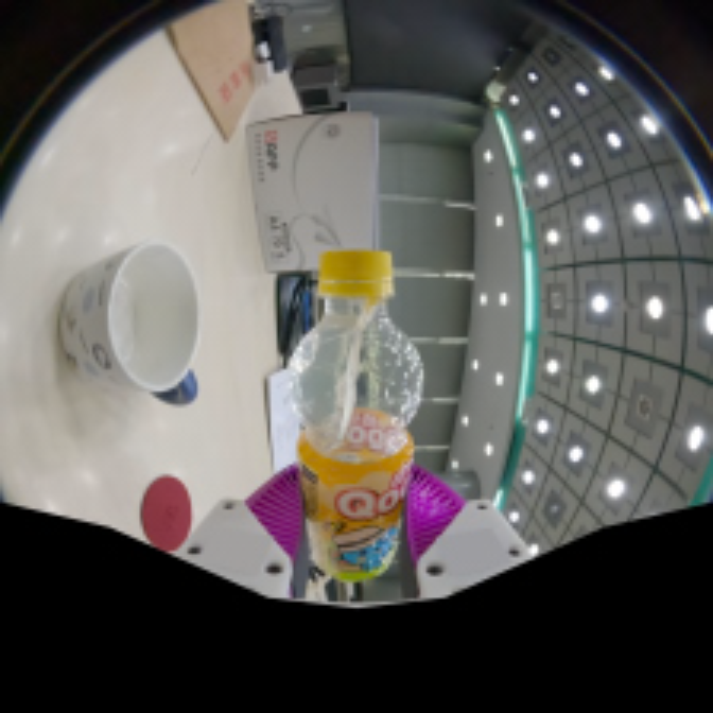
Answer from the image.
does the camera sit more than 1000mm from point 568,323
Yep.
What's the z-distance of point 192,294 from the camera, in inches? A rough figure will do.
7in.
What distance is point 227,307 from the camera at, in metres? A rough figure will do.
0.38m.
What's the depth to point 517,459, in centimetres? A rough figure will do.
326cm.
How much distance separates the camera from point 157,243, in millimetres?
123mm.
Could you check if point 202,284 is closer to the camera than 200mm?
Nope.
